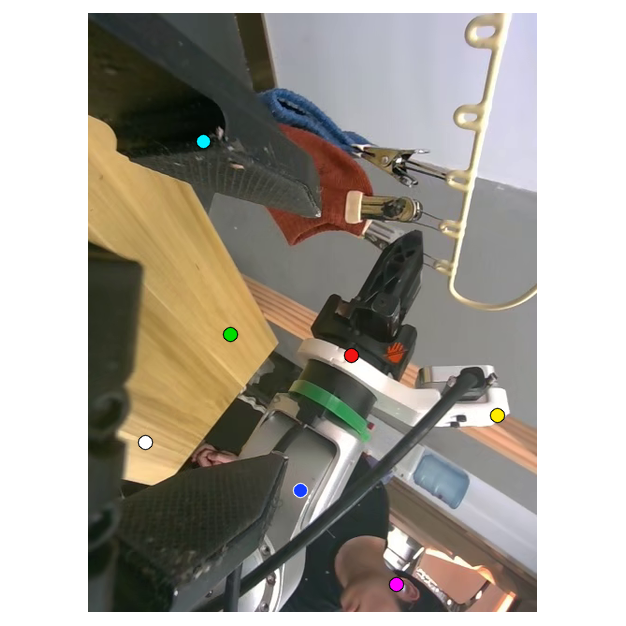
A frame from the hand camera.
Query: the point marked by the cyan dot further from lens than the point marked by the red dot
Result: No.
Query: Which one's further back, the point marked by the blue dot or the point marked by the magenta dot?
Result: point marked by the magenta dot
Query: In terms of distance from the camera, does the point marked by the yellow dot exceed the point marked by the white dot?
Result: No.
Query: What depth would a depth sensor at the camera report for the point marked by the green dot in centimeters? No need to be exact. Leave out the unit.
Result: 55
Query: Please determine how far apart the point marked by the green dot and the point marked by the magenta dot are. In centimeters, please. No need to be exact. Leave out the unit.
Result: 66
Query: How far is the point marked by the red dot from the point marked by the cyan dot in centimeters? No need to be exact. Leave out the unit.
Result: 18
